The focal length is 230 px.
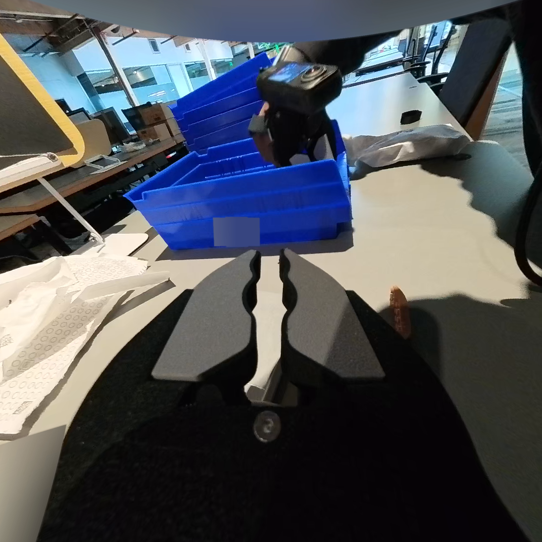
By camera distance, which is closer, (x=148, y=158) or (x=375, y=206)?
(x=375, y=206)

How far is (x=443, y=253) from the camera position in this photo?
0.768ft

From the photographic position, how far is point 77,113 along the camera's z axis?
1963 mm

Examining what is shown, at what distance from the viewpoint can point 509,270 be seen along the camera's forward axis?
0.664 ft

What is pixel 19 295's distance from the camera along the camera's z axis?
25.5 cm

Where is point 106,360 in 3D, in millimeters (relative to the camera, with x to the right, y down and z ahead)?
(-166, 91, 229)

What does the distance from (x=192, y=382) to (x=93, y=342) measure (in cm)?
26.4

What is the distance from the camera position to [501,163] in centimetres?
34.5

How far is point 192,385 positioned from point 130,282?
0.261 metres

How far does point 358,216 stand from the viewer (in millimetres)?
326

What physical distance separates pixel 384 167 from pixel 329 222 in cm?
25.8

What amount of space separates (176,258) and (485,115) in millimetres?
1634

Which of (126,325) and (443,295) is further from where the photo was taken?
(126,325)

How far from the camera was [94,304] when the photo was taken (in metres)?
0.264

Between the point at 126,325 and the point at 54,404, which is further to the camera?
the point at 126,325

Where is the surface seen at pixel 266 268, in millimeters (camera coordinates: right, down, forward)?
(-6, -3, 283)

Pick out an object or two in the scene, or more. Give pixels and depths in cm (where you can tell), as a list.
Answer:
- crumpled plastic bag [410,143]: 40.0 cm
- black cable [521,234]

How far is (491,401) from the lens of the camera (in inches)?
5.36
